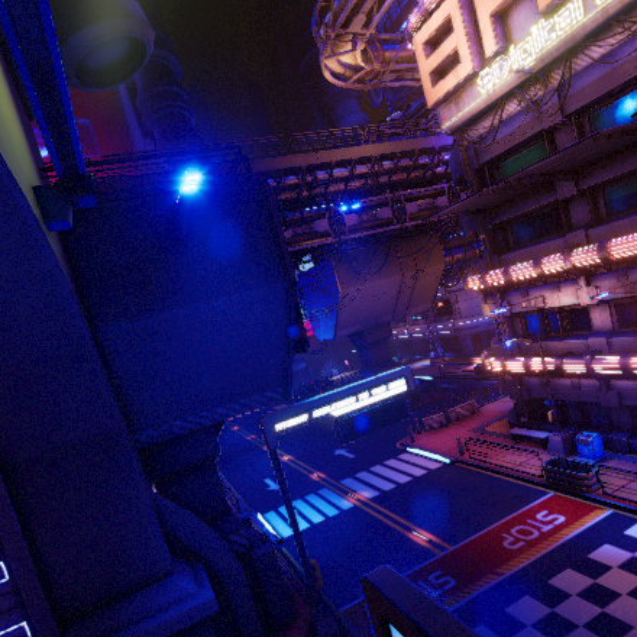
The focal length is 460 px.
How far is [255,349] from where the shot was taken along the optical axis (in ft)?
43.7

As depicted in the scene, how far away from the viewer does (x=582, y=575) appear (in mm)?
13388

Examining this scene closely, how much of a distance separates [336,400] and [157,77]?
60.0m

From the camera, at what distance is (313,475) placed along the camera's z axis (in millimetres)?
28900

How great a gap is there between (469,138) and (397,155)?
9.03 m

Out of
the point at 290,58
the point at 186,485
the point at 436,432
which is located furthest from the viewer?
the point at 290,58

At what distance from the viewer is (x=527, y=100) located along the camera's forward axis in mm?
20542

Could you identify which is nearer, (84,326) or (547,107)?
(84,326)

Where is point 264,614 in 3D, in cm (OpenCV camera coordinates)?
(-180, 981, 1426)

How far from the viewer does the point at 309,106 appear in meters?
72.6

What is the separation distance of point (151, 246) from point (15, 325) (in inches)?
145

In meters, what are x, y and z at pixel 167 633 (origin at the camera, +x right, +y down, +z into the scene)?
(-3.49, 7.27, 9.92)

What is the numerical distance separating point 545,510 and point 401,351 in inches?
2025

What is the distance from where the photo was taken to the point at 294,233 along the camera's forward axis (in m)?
30.6

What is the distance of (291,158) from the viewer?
94.6 ft

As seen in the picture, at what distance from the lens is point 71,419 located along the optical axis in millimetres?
10119

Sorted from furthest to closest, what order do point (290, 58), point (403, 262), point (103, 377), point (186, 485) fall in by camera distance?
point (290, 58) > point (403, 262) > point (186, 485) > point (103, 377)

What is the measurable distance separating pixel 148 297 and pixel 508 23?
18.7 m

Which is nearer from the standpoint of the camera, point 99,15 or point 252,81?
point 99,15

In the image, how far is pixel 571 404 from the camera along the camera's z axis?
2316cm

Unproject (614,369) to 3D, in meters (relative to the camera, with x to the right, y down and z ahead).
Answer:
(12.35, 2.25, 19.08)

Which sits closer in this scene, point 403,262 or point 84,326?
point 84,326

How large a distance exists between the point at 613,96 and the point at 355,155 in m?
15.0
